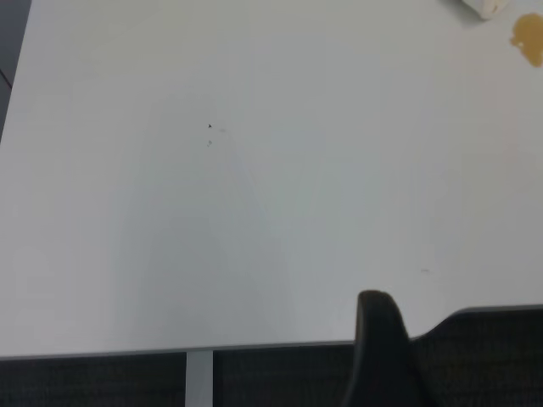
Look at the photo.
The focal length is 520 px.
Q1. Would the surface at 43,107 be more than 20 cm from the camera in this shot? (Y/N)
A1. Y

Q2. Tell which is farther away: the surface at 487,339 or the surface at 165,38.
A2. the surface at 487,339

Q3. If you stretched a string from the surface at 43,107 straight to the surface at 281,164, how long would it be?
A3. 27.5 cm

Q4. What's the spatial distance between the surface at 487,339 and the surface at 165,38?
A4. 115.1 cm

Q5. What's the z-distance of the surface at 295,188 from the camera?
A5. 54.1 cm

